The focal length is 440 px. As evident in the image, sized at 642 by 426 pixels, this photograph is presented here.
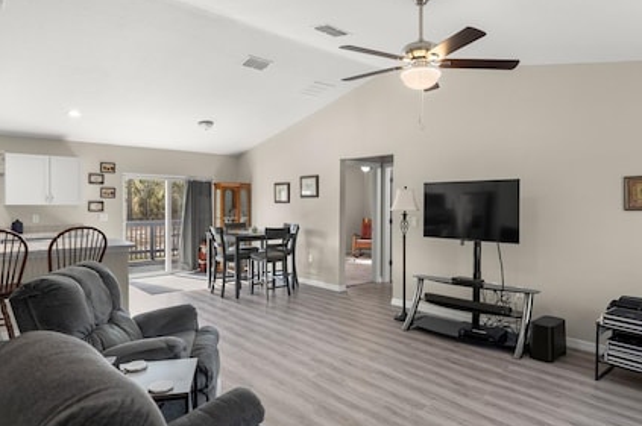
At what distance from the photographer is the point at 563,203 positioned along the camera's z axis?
13.8 feet

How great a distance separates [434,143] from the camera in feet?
17.5

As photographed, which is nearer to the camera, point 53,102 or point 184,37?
point 184,37

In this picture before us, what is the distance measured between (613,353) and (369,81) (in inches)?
171

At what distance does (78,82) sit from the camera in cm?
510

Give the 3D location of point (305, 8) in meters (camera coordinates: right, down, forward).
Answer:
(-0.12, -1.62, 3.44)

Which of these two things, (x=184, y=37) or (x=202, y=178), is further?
(x=202, y=178)

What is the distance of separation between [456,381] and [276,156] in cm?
547

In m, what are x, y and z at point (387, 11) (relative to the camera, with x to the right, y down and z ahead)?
(0.51, -1.53, 3.28)

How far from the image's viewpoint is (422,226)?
17.8 ft

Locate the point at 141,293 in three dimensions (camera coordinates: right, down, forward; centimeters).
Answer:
(-270, 121, 676)

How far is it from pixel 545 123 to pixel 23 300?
177 inches

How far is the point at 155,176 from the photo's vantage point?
26.6 ft

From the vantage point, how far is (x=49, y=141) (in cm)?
691

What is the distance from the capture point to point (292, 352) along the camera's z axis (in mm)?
4083

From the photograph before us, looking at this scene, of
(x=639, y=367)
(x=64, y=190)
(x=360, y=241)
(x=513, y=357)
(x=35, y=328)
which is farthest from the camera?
(x=360, y=241)

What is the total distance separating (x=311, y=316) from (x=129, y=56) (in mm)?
3537

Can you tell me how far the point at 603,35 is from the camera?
10.6ft

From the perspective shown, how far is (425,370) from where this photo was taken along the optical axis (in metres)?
3.66

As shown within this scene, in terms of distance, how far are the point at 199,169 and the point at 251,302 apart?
3617 mm

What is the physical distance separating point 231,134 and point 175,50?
3.05m

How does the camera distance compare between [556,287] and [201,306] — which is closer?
[556,287]

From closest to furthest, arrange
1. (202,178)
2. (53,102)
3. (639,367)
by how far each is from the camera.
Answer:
(639,367)
(53,102)
(202,178)
